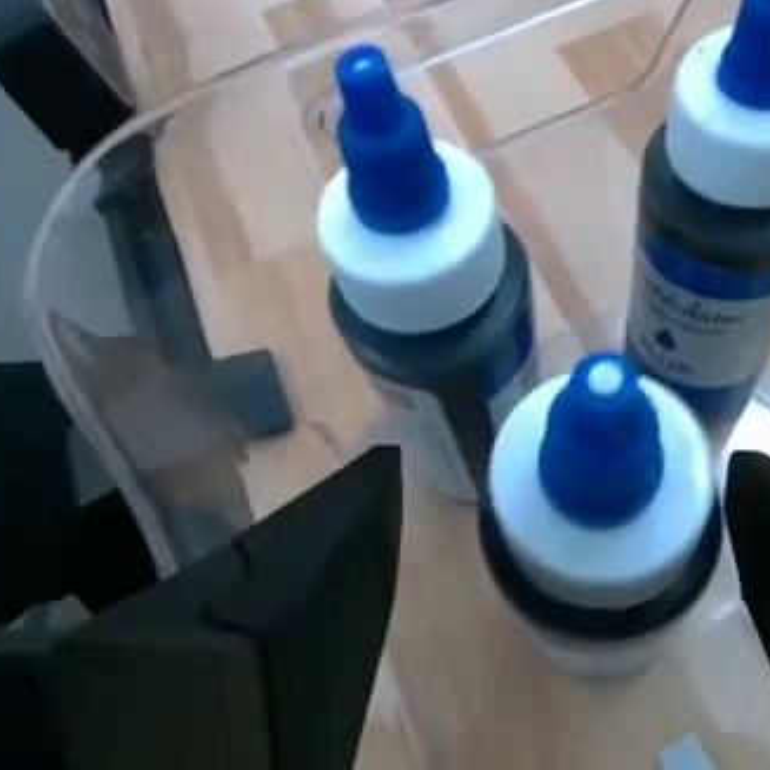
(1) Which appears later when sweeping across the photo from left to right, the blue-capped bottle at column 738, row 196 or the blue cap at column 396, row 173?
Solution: the blue-capped bottle
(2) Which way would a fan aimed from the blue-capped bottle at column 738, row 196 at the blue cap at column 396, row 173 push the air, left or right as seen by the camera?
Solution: left
